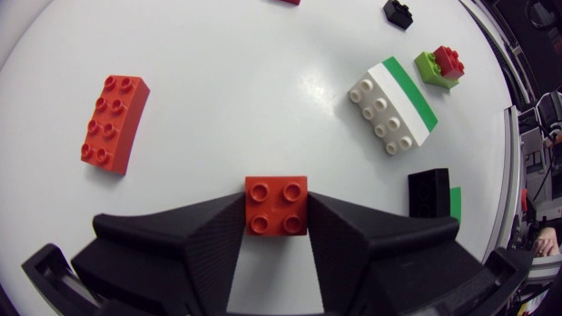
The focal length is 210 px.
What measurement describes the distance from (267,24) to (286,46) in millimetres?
29

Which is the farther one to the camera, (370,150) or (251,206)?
(370,150)

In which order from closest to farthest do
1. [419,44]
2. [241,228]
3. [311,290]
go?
[241,228]
[311,290]
[419,44]

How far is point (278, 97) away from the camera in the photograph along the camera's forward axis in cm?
13.8

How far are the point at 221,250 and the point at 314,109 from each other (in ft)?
0.364

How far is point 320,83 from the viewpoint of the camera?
0.147 metres

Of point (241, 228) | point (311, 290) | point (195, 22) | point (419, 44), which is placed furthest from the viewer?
point (419, 44)

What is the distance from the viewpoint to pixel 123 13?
0.419 ft

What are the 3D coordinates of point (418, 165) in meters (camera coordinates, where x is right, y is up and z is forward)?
(0.119, -0.009, 0.151)

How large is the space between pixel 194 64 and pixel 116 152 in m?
0.083

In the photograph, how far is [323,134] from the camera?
13.9 cm

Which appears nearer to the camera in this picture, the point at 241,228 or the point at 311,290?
the point at 241,228

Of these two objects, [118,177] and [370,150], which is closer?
[118,177]

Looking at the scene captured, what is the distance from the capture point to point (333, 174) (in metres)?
0.135

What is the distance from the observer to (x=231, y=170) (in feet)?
0.404

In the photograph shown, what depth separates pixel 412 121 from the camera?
0.393ft

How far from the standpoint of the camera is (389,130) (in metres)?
0.132

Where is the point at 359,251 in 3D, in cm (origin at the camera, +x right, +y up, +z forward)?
(1.9, -2.3, 4.4)

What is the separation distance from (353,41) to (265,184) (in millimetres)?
158

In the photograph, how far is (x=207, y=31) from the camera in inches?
5.47

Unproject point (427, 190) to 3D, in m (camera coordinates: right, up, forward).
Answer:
(0.108, -0.026, 0.124)

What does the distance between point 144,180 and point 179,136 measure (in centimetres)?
3.7

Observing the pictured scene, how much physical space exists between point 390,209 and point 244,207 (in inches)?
4.30
